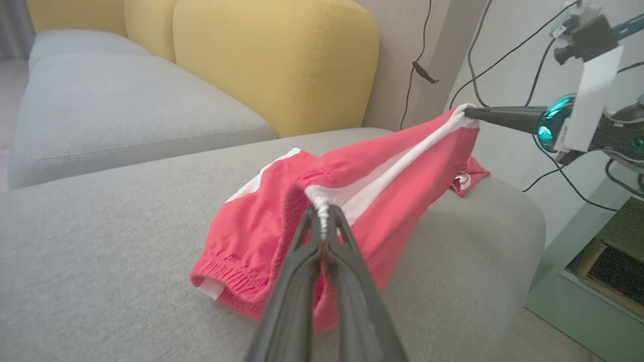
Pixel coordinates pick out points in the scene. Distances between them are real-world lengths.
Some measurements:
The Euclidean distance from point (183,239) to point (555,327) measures 976 mm.
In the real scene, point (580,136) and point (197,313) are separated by 361 mm, point to point.
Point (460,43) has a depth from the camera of 735 mm.
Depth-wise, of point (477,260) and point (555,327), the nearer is point (477,260).
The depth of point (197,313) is 194 mm.
